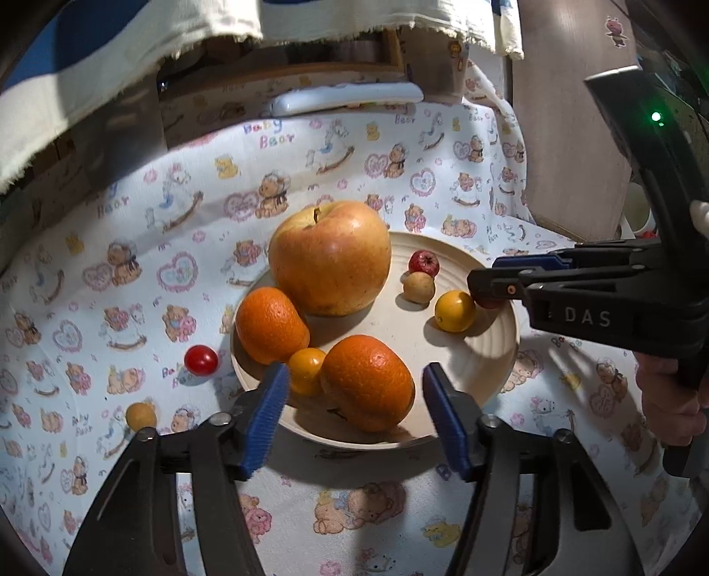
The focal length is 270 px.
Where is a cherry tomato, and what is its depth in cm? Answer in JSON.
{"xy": [201, 360], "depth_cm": 16.4}
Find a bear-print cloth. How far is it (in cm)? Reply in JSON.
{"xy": [146, 275], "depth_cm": 16.4}
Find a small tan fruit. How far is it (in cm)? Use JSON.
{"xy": [141, 415], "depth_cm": 12.9}
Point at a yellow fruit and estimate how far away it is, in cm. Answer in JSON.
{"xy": [305, 370], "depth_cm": 14.0}
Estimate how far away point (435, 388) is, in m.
0.092
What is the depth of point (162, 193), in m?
0.143
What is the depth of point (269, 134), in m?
0.168
